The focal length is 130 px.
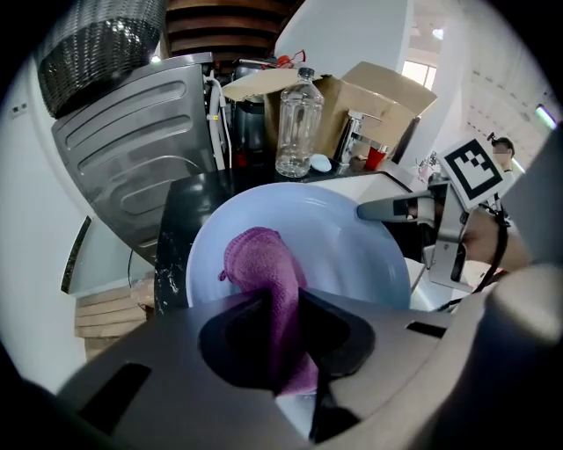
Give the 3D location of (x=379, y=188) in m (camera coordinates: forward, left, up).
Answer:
(0.413, -0.355, 0.132)

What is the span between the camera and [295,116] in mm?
204

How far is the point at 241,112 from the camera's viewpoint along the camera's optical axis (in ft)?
3.07

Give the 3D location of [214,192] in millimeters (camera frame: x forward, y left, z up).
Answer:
(245, 135, 65)

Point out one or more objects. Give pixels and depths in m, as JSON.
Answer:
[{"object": "purple cloth", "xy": [259, 264], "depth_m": 0.100}, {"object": "pale blue plate", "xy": [352, 256], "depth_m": 0.189}]

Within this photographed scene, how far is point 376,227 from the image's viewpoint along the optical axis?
17.3cm

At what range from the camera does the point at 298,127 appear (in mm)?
220

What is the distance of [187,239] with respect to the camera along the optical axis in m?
0.17

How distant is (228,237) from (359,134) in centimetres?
43.0

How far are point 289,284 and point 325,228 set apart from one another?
0.481ft

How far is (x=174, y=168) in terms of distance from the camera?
12.91 inches

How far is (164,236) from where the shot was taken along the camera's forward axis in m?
0.16

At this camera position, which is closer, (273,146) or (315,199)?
(315,199)

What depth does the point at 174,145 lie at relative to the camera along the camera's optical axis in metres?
0.28

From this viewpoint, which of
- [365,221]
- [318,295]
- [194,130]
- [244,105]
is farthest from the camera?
[244,105]

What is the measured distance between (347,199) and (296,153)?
0.478ft

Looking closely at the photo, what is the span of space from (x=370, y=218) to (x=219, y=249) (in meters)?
0.21

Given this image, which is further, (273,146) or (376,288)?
(273,146)
